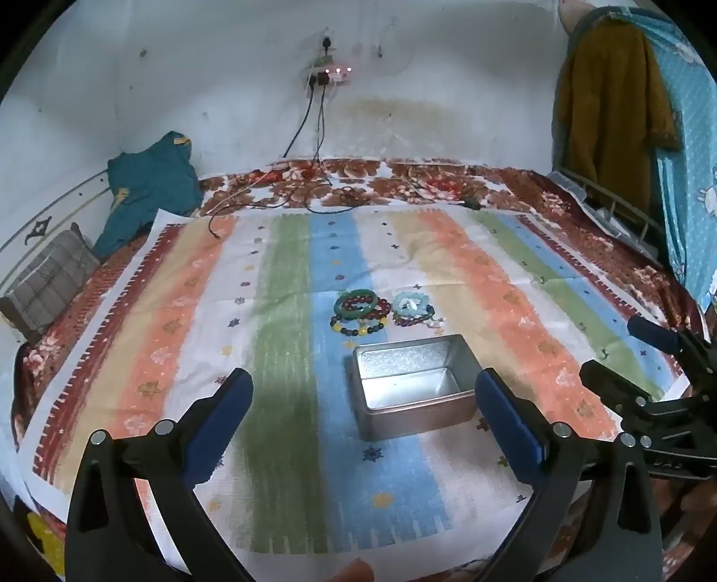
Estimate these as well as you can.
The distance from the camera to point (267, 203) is 81.6 cm.
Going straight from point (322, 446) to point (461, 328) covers 28.6 cm.
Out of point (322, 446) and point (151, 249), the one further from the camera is point (151, 249).
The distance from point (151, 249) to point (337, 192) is 62.9 cm.
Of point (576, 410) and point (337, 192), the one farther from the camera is point (337, 192).
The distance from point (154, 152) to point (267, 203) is 61.2 cm.
